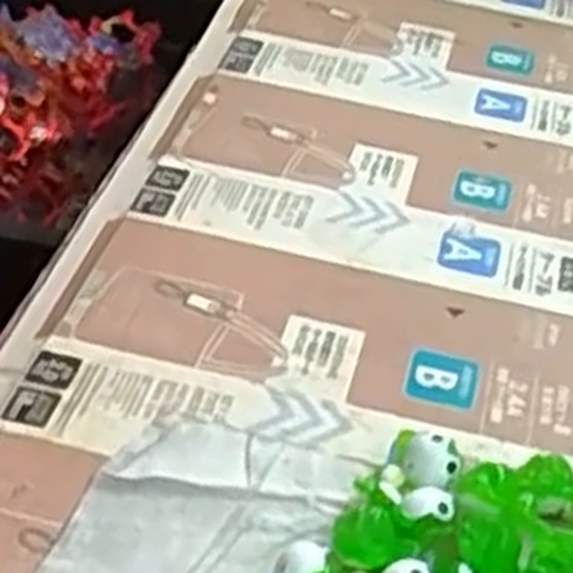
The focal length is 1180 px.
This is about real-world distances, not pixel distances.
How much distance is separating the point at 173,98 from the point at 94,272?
0.11m

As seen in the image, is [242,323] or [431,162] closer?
[242,323]

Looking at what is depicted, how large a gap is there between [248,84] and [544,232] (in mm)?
133

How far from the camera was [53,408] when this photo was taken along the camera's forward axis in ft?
1.07

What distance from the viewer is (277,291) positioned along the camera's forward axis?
1.210 feet

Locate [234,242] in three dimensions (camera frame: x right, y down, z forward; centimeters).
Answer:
(-1.7, -1.4, 38.6)

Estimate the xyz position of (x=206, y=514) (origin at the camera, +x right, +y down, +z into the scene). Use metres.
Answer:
(-0.020, 0.057, 0.301)

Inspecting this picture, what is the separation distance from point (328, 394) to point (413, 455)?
0.140 feet

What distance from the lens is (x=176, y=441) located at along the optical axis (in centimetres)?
31.8

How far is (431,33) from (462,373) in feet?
0.64

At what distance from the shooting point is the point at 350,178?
0.42 metres

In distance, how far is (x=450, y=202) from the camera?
40.9 centimetres

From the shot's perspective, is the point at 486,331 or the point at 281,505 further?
the point at 486,331

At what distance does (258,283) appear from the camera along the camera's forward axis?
1.216ft

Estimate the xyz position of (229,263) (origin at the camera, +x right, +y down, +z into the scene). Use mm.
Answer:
(-18, -7, 377)

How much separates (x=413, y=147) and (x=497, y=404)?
5.07 inches

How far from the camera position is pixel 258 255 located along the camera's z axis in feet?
1.26

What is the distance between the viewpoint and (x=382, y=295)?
0.37m

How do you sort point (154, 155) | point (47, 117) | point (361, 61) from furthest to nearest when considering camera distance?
point (47, 117), point (361, 61), point (154, 155)

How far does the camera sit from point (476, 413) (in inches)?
13.13

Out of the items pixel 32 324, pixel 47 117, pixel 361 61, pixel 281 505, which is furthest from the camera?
pixel 47 117

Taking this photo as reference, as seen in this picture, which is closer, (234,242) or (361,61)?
(234,242)

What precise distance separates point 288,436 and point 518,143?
0.17 m
